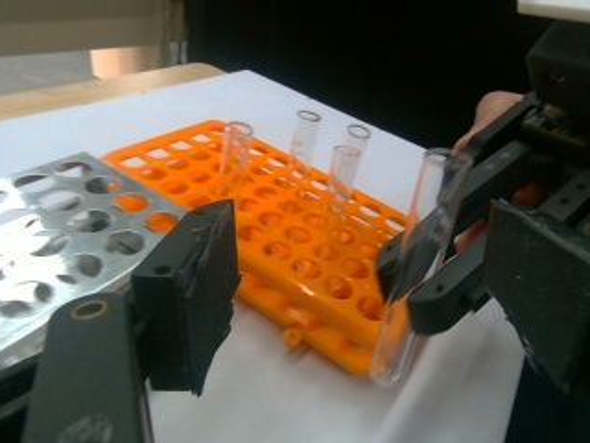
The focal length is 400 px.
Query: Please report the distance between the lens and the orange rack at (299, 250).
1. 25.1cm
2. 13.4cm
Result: 1
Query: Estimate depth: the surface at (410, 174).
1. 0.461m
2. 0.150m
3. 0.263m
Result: 1
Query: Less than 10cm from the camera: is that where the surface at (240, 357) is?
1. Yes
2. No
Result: 2
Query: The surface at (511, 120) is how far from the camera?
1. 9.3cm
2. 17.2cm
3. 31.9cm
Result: 2
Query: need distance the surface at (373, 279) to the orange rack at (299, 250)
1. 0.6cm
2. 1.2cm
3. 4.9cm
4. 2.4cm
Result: 3
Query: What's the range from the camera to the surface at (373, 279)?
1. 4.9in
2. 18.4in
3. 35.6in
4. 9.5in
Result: 4
